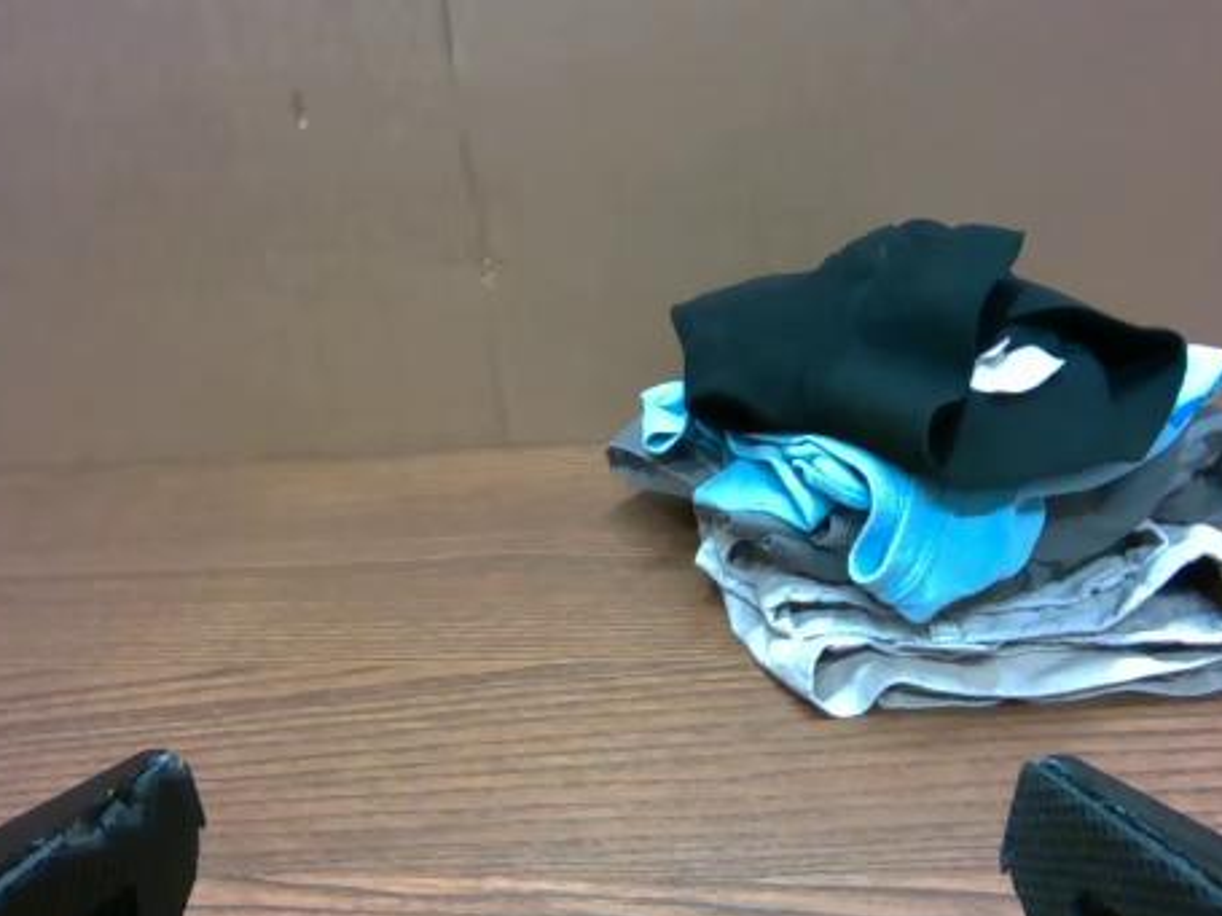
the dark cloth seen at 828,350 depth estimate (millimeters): 381
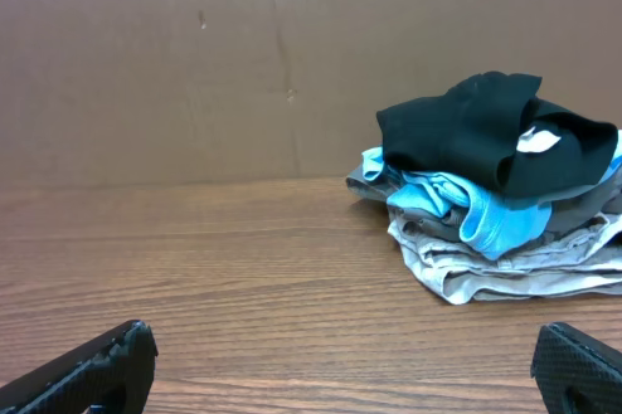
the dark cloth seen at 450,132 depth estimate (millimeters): 381
